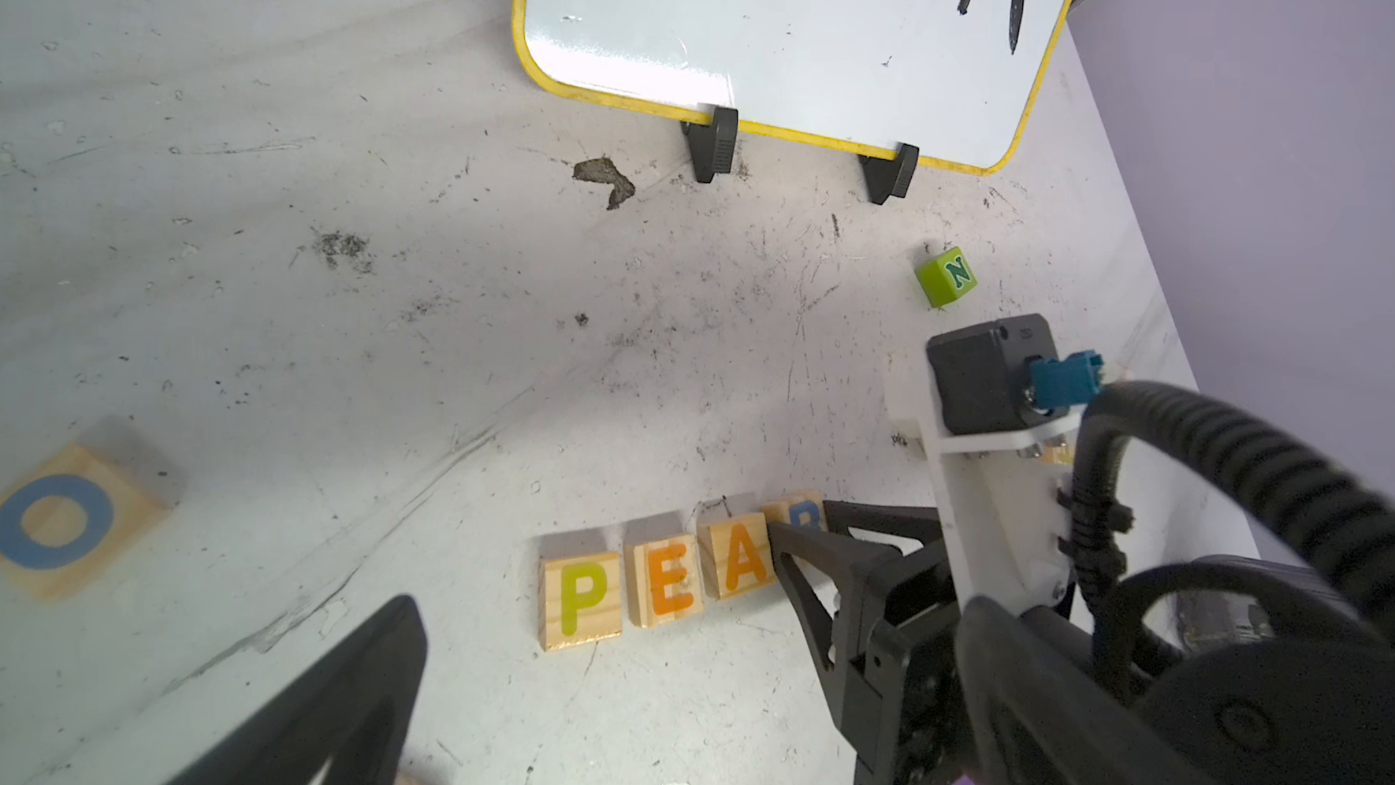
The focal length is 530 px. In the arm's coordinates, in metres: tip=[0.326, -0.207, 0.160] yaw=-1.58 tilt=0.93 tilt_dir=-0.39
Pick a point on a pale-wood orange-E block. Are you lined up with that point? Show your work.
Pale-wood orange-E block: at (665, 564)
Spot straight below the gripper: (546, 584)
Offset right in the image ≈ 0.049 m
Offset up in the image ≈ 0.005 m
Image right, in the arm's axes = (cos(yaw), sin(yaw)) = (cos(-1.58), sin(-1.58)) = (-0.009, -1.000)
Image up, in the arm's axes = (-sin(yaw), cos(yaw)) = (1.000, -0.009)
Move = offset right × image right + offset up × image up = 0.049 × (-0.009, -1.000) + 0.005 × (1.000, -0.009) = (0.005, -0.049) m
Target = tip + move = (0.326, -0.207) + (0.005, -0.049) = (0.331, -0.256) m
Length of the move = √(0.005² + (-0.049)²) = 0.049 m
Lined up (within 0.02 m)? 0.049 ≥ 0.02, so no
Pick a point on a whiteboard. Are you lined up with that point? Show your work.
Whiteboard: at (686, 6)
Spot straight below the gripper: (546, 584)
Offset right in the image ≈ 0.033 m
Offset up in the image ≈ 0.244 m
Image right, in the arm's axes = (cos(yaw), sin(yaw)) = (cos(-1.58), sin(-1.58)) = (-0.009, -1.000)
Image up, in the arm's axes = (-sin(yaw), cos(yaw)) = (1.000, -0.009)
Move = offset right × image right + offset up × image up = 0.033 × (-0.009, -1.000) + 0.244 × (1.000, -0.009) = (0.244, -0.035) m
Target = tip + move = (0.326, -0.207) + (0.244, -0.035) = (0.570, -0.242) m
Length of the move = √(0.244² + (-0.035)²) = 0.246 m
Lined up (within 0.02 m)? 0.246 ≥ 0.02, so no
